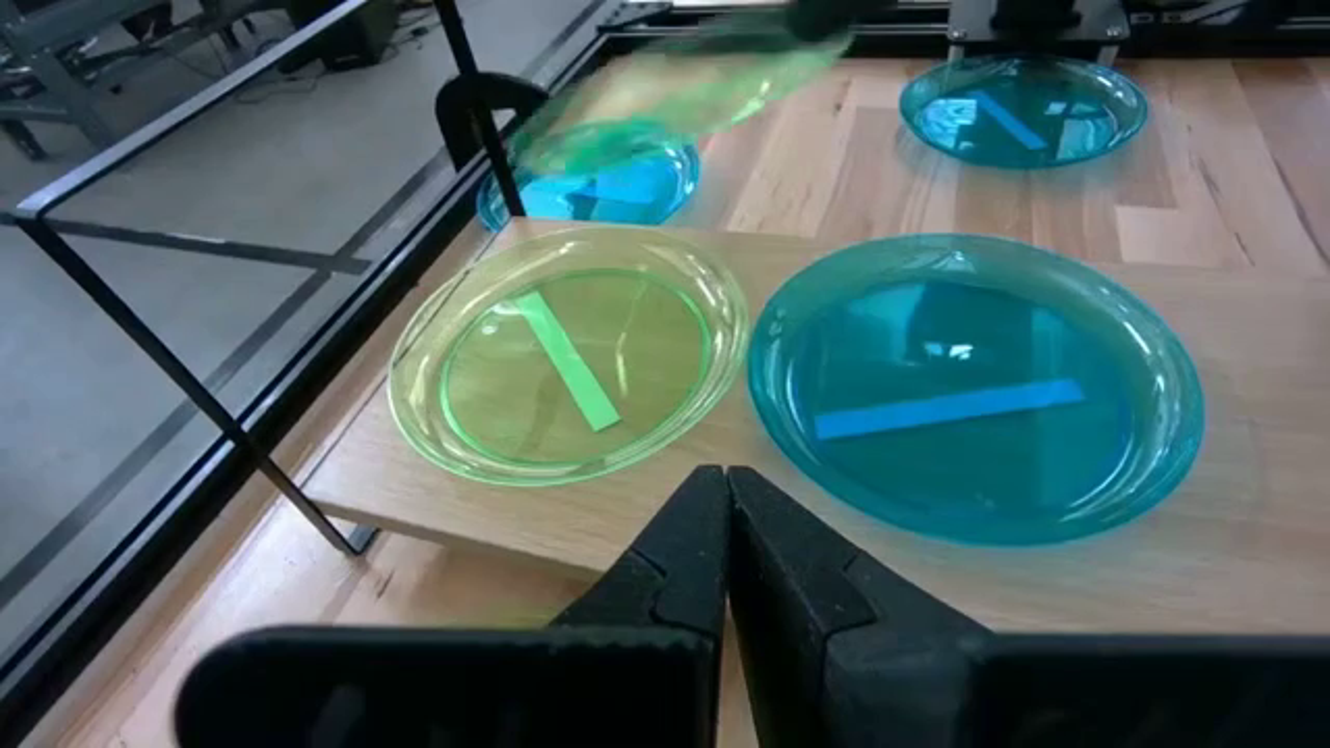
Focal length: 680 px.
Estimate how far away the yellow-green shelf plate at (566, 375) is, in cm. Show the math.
True size: about 16.4 cm
Edges: (393, 415), (740, 299)
Size in pixels = sqrt((740 - 393)^2 + (415 - 299)^2) = 366 px
Depth = focal length * true size / size in pixels = 680 * 16.4 / 366 = 30.5 cm
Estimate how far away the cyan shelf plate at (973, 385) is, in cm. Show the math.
True size: about 16.1 cm
Edges: (751, 390), (1200, 390)
Size in pixels = 1200 - 751 = 449 px
Depth = focal length * true size / size in pixels = 680 * 16.1 / 449 = 24.4 cm
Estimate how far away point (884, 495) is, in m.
0.23
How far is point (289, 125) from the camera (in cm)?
272.2
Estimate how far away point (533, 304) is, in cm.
33.4
